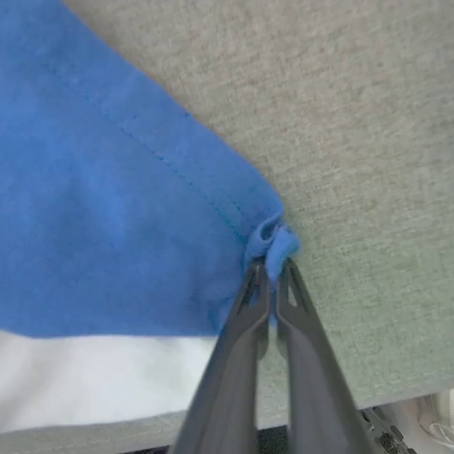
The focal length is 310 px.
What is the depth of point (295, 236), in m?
0.092
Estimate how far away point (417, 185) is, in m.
0.093
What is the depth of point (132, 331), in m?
0.096
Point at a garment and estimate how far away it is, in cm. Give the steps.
Position in the image: (76, 218)
Endpoints: (84, 26), (84, 334)
Span in pixels = 334 - 26 = 308 px
Real span ≈ 9.3 cm
Distance from the camera = focal length * real span / span in pixels = 310 * 9.3 / 308 = 9.4 cm
